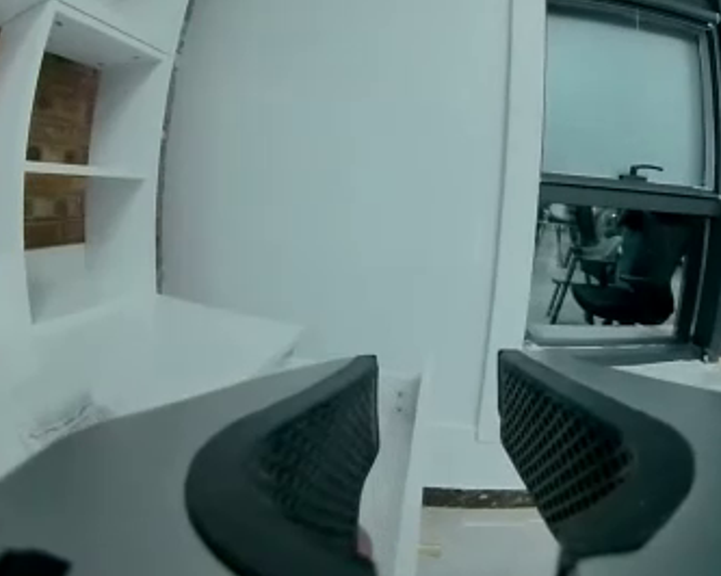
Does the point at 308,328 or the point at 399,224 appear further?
the point at 308,328

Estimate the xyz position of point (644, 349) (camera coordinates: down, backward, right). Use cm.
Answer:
(32.1, -104.4, 110.8)

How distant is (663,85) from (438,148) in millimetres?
1037

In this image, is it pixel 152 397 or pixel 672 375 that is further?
pixel 672 375

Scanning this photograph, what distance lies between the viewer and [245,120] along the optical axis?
2.843 feet

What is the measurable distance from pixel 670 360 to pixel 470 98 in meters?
1.30

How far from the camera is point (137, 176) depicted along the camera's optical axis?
1.968 ft

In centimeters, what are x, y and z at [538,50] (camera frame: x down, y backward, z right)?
(-60.2, -60.9, 44.4)

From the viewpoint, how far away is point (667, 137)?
810mm

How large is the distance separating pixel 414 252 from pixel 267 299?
0.46 m

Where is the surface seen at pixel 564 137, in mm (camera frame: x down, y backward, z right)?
(-514, -923, 716)

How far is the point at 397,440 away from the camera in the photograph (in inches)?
21.05

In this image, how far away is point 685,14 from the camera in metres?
0.56

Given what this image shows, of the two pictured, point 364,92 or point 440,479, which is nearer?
point 364,92

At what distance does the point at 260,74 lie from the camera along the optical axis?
820mm

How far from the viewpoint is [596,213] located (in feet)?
3.19

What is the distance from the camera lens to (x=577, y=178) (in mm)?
899

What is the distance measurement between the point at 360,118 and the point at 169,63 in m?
0.47

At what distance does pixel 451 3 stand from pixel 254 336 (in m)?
0.93

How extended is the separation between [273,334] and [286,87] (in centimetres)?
66.9

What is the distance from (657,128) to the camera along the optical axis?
0.81m
